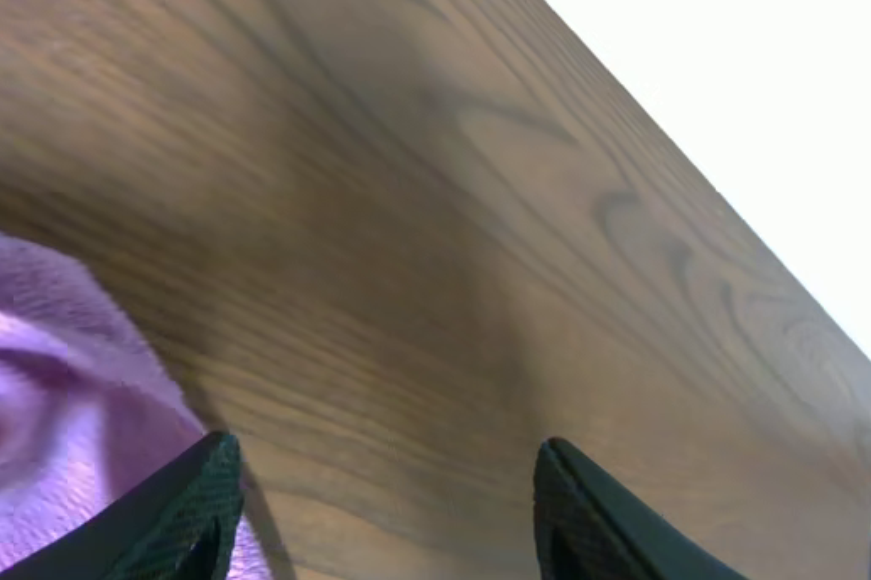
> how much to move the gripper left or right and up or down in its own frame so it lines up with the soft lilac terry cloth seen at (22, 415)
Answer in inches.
left: 4.4, down: 1.5
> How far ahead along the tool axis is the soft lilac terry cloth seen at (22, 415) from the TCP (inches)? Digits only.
2.4
